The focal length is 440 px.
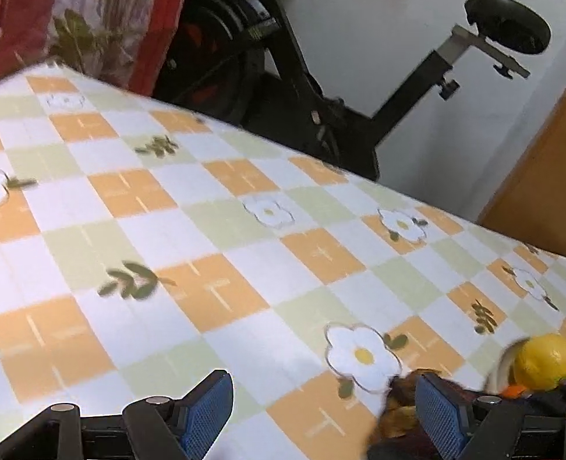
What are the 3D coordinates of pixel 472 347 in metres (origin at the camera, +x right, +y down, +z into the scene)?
(0.154, 0.095, 0.323)

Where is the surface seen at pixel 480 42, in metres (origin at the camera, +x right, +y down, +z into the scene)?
(0.432, -0.438, 0.850)

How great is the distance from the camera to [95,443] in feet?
0.282

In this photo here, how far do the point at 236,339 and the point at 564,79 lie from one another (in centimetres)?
122.0

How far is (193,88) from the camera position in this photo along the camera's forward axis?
1.179 meters

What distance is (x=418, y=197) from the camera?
134.6 cm

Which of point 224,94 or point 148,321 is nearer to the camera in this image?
point 148,321

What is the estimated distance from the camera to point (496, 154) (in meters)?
1.188

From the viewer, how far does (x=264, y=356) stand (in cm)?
24.6

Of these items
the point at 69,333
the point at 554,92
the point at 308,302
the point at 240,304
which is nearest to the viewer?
the point at 69,333

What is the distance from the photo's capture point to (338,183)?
0.467 m

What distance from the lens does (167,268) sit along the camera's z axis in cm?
27.4

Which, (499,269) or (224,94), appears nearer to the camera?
(499,269)

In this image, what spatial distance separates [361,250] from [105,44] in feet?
2.735

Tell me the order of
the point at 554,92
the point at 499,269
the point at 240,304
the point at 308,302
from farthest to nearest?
1. the point at 554,92
2. the point at 499,269
3. the point at 308,302
4. the point at 240,304

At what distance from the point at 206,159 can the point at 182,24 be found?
3.010 feet

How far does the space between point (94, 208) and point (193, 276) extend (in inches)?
3.63

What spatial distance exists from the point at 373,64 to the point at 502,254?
0.915 m

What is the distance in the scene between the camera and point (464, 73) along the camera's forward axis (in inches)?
44.76

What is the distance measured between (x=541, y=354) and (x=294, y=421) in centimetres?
19.3

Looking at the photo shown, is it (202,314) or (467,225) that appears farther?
(467,225)

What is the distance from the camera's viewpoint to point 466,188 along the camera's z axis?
1270mm

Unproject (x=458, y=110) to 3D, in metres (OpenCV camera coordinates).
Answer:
(0.510, -0.366, 1.188)
